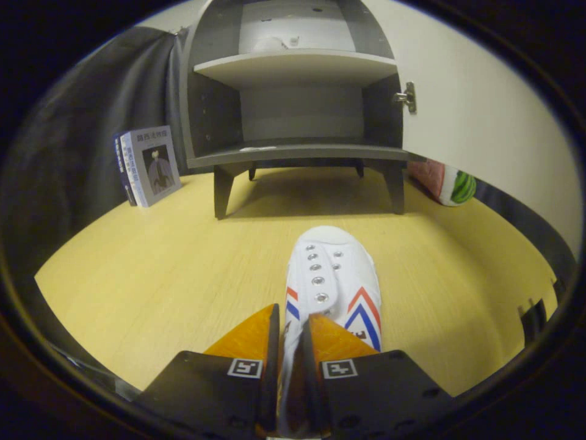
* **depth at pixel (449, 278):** 7 in
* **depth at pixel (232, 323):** 6 in
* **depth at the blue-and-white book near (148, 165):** 17 in
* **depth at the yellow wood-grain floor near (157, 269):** 9 in
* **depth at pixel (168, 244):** 11 in
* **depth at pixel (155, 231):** 12 in
